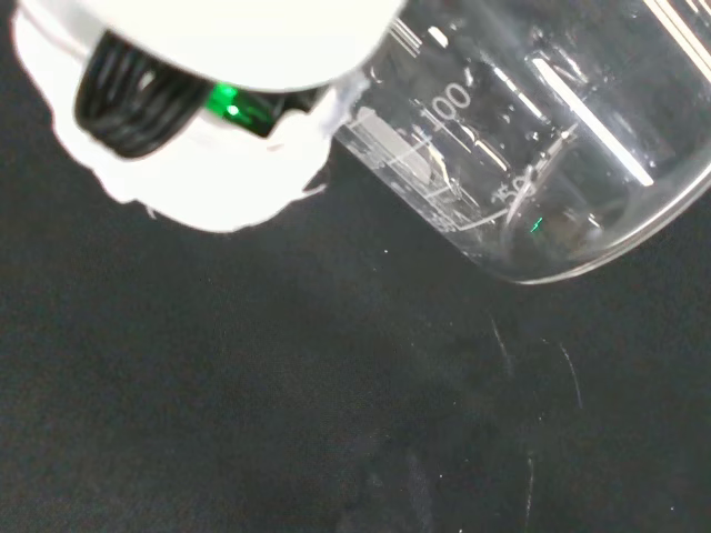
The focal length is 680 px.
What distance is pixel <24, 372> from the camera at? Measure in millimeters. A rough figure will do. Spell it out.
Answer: two hundred twenty-eight millimetres
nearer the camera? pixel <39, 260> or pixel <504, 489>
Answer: pixel <39, 260>
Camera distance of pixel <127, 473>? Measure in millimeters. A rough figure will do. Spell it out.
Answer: two hundred thirty-eight millimetres
